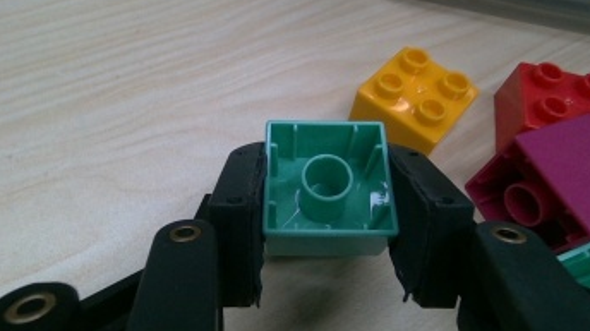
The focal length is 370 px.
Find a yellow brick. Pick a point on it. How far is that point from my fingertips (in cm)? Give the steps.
Where the fingertips would meet: at (323, 180), depth ≈ 11.4 cm
Yellow brick: at (415, 96), depth ≈ 12.6 cm
Ahead = object depth − fingertip depth = 12.6 − 11.4 = 1.2 cm
Right of the fingertips ≈ 3.3 cm
Down from the fingertips ≈ -2.8 cm
Straight-line distance = √(ahead² + right² + down²) = √(1.2² + 3.3² + (-2.8)²) = 4.5 cm
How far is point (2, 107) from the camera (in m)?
0.139
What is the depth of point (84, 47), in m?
0.157
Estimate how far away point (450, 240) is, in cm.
7.3
